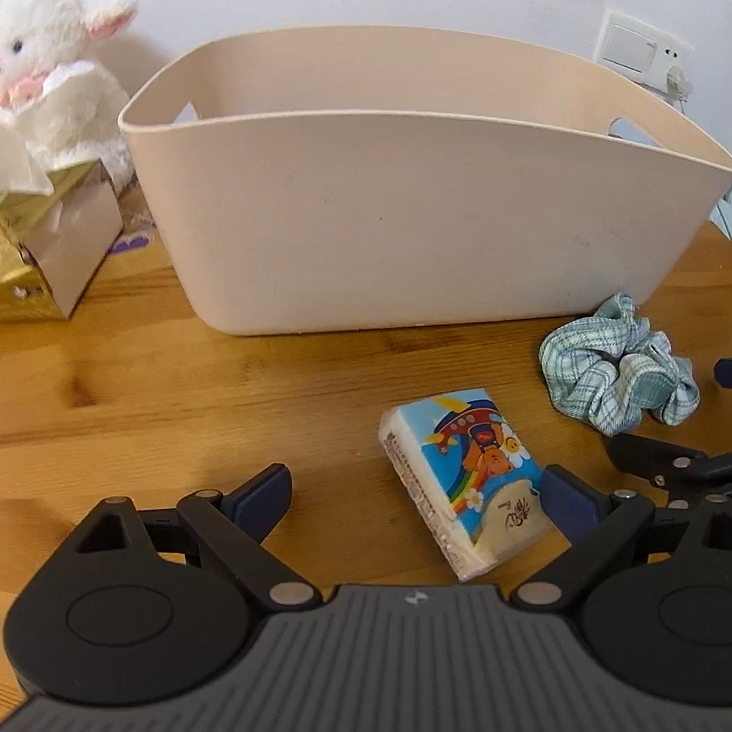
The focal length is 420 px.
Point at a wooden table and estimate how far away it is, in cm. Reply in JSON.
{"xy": [190, 396], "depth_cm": 17.8}
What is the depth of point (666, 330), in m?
0.244
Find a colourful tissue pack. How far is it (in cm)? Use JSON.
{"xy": [464, 473], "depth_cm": 13.7}
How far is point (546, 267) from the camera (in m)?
0.181
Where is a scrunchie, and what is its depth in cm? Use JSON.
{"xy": [620, 368], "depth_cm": 18.3}
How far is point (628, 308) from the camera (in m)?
0.203
